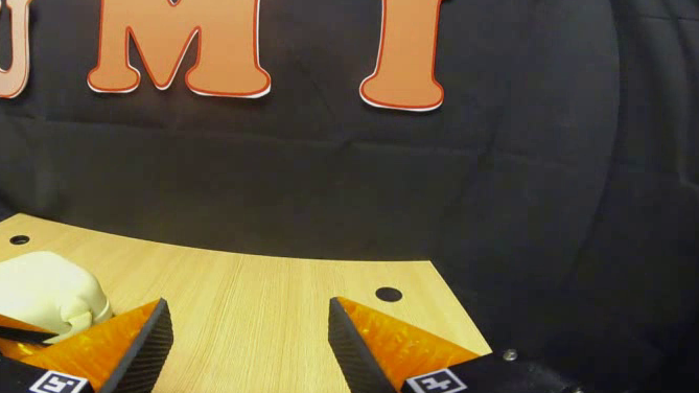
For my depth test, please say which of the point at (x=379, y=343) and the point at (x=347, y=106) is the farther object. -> the point at (x=347, y=106)
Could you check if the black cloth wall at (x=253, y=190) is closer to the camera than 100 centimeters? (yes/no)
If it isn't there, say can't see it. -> yes
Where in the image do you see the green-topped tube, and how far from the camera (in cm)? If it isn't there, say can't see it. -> can't see it
